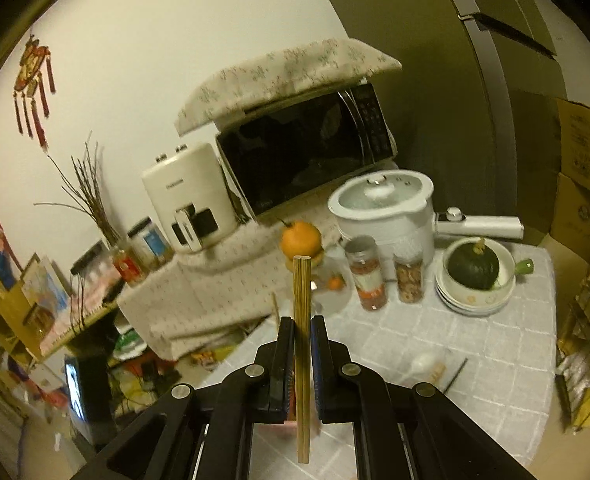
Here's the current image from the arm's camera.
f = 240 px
pixel of the green squash ... (x=474, y=269)
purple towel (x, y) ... no purple towel in view
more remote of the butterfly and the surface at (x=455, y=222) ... butterfly not visible
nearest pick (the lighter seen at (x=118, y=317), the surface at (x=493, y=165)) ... can't see any lighter
the white pot seen at (x=384, y=214) camera depth ... 401 mm
the surface at (x=301, y=309) vs the surface at (x=243, y=306) farther ... the surface at (x=243, y=306)
